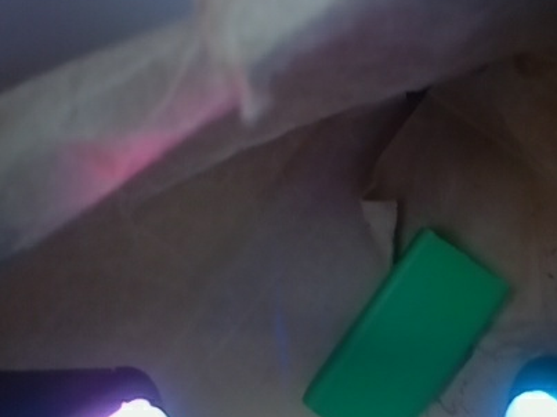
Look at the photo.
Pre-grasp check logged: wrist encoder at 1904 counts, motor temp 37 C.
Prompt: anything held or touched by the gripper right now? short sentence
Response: No, the gripper doesn't appear to be holding or touching anything.

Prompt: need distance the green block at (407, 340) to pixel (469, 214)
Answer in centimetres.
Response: 4.7cm.

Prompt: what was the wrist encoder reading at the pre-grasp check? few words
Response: 1904 counts

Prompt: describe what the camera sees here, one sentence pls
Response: A dim, blurry close-up of a green rectangular block on a brownish surface, with a pale band across the top and two glowing gripper tips at the bottom corners.

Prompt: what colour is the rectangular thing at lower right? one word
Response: Green

